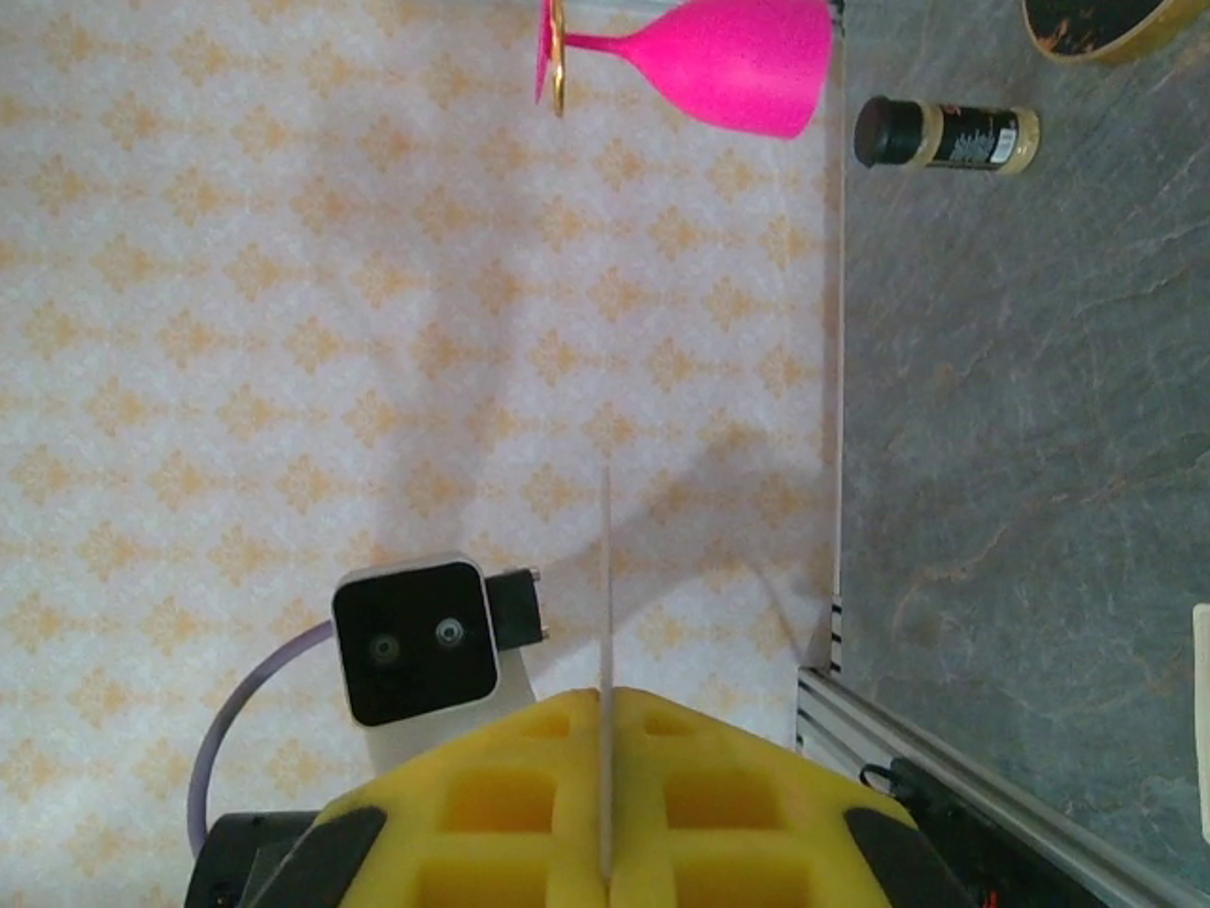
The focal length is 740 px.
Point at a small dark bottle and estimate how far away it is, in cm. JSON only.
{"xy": [910, 133], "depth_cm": 44.0}
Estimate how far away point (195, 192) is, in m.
0.73
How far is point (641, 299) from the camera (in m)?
0.79
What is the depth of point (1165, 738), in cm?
35.3
